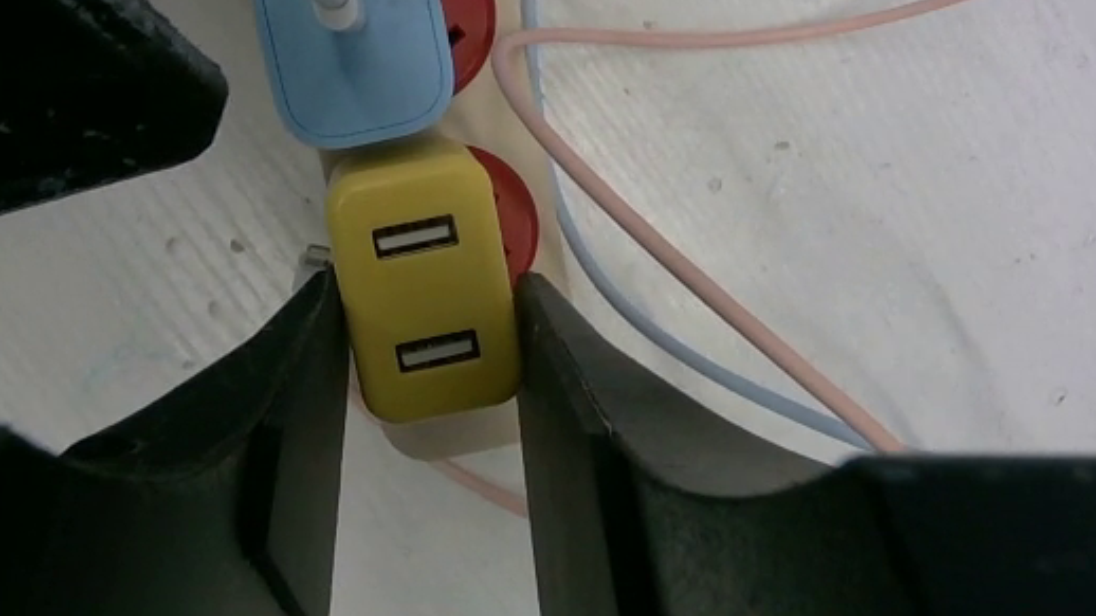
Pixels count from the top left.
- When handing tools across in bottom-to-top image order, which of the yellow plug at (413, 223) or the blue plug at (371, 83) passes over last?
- the blue plug
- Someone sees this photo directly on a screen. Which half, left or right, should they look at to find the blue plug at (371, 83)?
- left
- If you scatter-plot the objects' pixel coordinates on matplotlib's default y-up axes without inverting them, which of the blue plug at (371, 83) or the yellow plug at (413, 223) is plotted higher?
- the yellow plug
